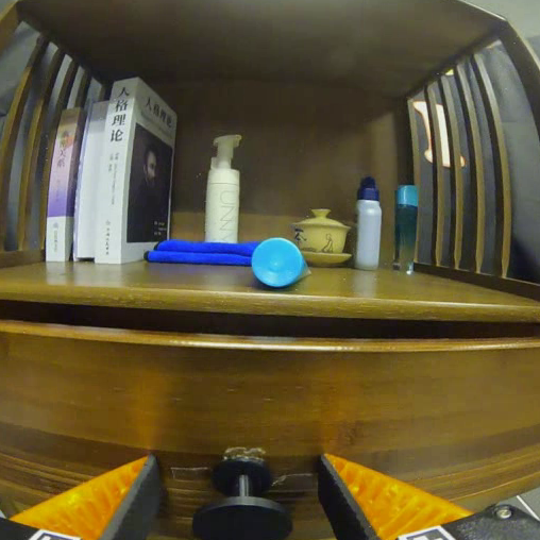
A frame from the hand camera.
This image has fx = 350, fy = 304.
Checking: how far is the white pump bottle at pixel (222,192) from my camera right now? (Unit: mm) 416mm
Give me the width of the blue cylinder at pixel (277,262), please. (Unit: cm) 3.1cm
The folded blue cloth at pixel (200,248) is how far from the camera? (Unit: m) 0.386m
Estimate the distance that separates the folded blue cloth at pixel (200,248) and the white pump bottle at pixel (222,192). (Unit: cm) 9.8cm
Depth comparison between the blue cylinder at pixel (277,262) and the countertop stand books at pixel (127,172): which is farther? The countertop stand books
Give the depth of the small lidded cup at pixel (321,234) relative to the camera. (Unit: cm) 40.6cm
